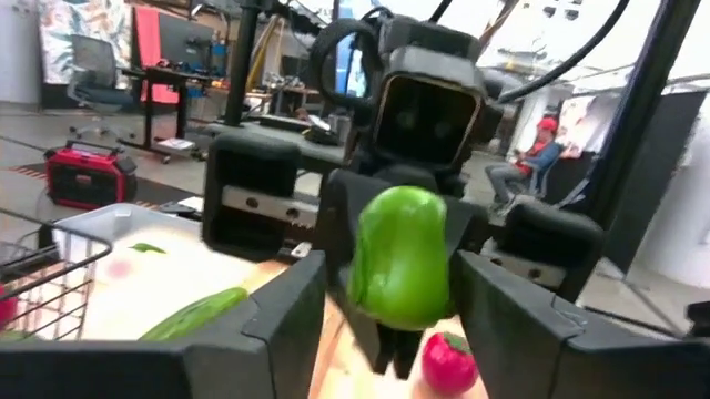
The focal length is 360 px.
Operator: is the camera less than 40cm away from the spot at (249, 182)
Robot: yes
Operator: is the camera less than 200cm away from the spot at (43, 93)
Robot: no
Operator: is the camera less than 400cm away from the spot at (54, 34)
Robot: no
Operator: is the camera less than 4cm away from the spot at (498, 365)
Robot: no
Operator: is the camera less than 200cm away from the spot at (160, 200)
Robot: no
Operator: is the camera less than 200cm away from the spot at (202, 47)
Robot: no
